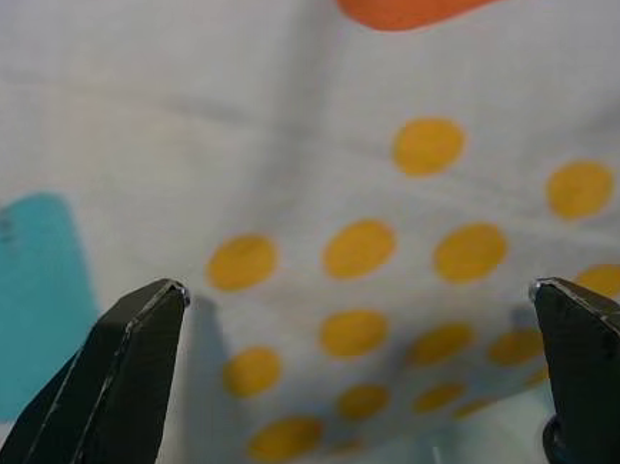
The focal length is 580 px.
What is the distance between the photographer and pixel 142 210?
0.12m

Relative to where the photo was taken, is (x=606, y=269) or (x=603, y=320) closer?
(x=603, y=320)

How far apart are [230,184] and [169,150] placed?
0.048 feet

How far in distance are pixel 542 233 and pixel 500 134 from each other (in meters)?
0.03

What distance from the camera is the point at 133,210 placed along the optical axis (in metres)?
0.12

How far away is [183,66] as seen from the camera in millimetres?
118

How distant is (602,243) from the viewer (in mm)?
125

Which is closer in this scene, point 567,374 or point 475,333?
point 567,374

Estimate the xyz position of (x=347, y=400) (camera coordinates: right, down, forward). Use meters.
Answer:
(0.009, 0.042, 0.144)

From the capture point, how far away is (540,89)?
12.4cm

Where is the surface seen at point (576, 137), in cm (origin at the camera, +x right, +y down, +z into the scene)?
(5.8, -2.1, 12.7)

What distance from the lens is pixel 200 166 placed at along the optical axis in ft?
0.40

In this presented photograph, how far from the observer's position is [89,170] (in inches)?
4.95

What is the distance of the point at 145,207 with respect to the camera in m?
0.12

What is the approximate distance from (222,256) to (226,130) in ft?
0.09

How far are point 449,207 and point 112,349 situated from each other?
3.09 inches

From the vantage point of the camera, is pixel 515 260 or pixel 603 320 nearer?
pixel 603 320

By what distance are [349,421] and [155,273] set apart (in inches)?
2.46

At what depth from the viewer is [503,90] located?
12.4 centimetres

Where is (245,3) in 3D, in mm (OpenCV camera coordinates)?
(-12, -44, 114)

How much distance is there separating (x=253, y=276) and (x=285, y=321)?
13 mm
